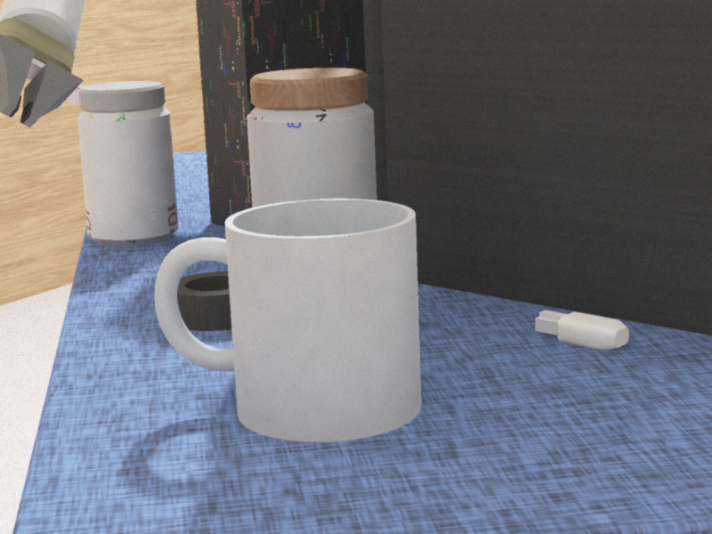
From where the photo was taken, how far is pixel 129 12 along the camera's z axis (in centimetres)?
476.7

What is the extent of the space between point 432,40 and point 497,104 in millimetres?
53

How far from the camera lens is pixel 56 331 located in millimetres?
4094

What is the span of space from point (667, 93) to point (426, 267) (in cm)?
18.5

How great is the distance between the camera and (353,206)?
58.6 cm

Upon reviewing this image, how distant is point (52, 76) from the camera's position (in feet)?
3.176

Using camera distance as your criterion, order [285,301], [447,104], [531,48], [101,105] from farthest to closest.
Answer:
[101,105] → [447,104] → [531,48] → [285,301]

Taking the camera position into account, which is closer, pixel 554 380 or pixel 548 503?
pixel 548 503

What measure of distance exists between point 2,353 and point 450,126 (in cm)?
335.6

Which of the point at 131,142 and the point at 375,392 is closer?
the point at 375,392

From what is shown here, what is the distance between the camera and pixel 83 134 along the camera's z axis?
88.4cm

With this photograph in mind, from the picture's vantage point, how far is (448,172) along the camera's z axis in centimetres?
73.9

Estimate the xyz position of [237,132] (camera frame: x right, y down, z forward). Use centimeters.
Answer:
(-8.1, -9.2, 91.0)

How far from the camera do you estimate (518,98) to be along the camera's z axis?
698mm

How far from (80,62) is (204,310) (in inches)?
160.18

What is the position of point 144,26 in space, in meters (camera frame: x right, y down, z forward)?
(-0.766, -0.872, 4.837)

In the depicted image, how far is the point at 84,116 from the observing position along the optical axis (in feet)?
2.897
